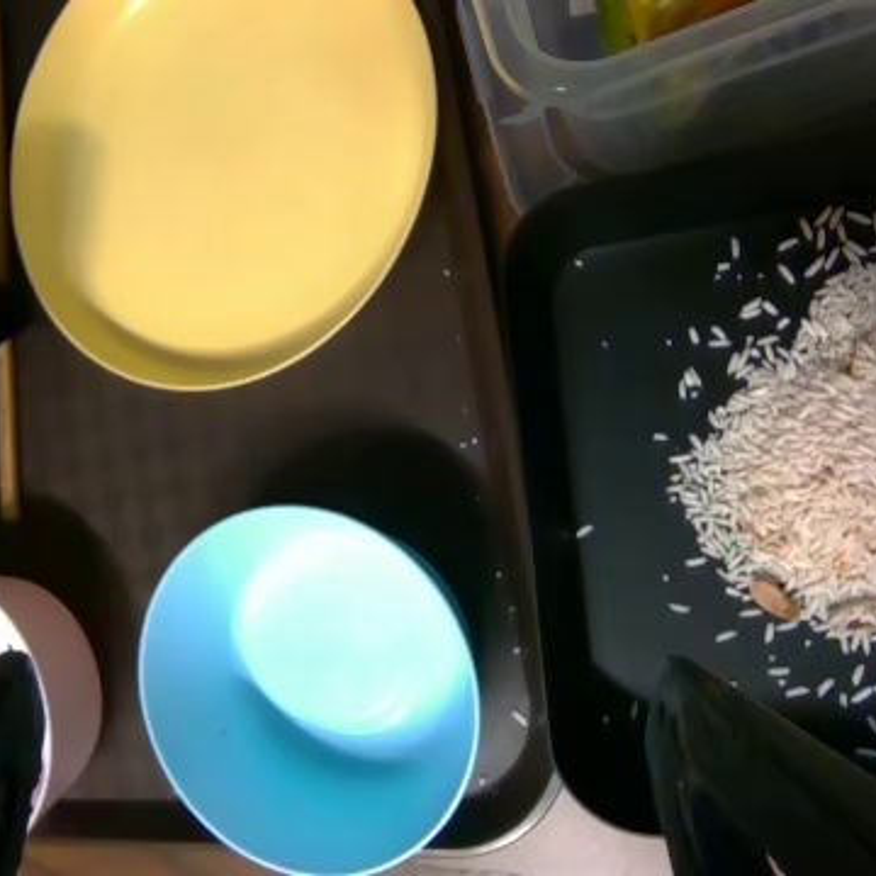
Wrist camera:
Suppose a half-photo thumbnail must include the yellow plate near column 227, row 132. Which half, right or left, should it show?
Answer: left
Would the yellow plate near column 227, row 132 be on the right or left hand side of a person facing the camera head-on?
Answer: right
